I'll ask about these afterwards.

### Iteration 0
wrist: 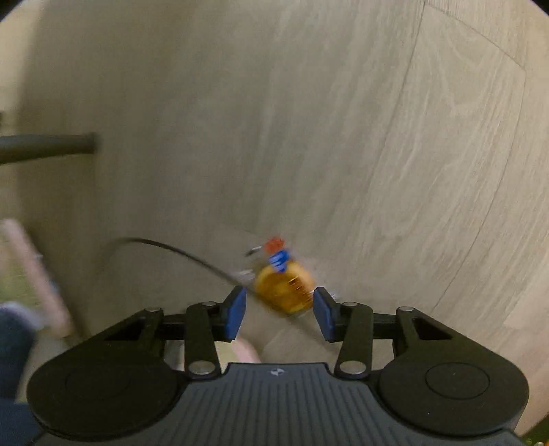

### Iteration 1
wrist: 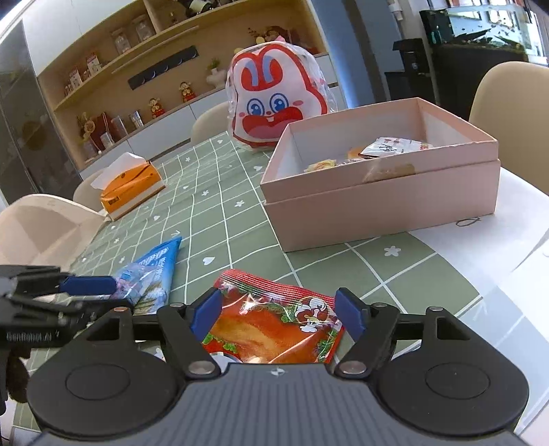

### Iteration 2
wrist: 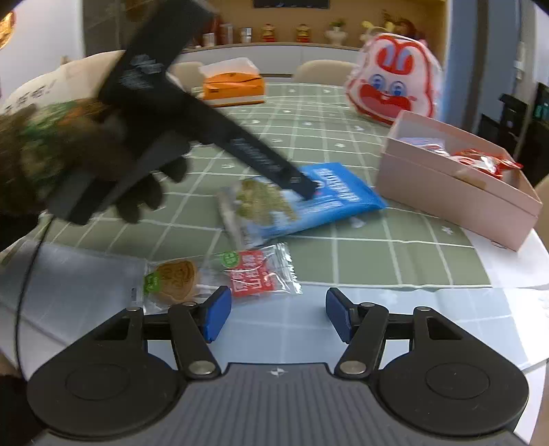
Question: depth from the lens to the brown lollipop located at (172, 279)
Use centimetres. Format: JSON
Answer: {"result_cm": 17.0}

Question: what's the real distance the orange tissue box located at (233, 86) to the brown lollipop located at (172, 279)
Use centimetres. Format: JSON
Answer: {"result_cm": 54.8}

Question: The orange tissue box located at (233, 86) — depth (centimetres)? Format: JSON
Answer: {"result_cm": 55.2}

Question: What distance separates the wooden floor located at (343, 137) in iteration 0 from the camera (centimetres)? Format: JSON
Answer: {"result_cm": 19.1}

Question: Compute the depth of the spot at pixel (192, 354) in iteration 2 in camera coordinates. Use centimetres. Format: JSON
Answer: {"result_cm": 6.1}

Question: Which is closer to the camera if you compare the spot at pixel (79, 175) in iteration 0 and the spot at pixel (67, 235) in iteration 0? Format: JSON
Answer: {"result": "spot at pixel (79, 175) in iteration 0"}

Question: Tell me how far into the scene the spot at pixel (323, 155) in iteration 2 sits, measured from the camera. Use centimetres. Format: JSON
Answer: {"result_cm": 34.8}

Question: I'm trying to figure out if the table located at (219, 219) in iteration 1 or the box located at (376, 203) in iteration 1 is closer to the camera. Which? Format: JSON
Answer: {"result": "box"}

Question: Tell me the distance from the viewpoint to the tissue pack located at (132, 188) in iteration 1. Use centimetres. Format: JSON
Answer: {"result_cm": 52.2}

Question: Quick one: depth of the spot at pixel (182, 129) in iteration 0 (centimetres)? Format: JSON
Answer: {"result_cm": 21.9}

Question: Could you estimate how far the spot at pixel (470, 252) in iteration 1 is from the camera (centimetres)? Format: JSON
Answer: {"result_cm": 14.8}

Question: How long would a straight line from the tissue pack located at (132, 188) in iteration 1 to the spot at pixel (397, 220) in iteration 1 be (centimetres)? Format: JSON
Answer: {"result_cm": 55.2}

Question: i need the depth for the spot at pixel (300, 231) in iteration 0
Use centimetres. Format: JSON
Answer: {"result_cm": 22.6}

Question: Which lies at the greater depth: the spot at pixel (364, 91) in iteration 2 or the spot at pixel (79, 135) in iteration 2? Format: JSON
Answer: {"result": "spot at pixel (364, 91) in iteration 2"}

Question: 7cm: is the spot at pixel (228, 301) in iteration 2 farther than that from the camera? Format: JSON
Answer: {"result": true}

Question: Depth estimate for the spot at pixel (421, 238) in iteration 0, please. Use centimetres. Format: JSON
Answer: {"result_cm": 20.2}

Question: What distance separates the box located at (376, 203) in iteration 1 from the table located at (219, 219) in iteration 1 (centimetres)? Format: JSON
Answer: {"result_cm": 20.6}

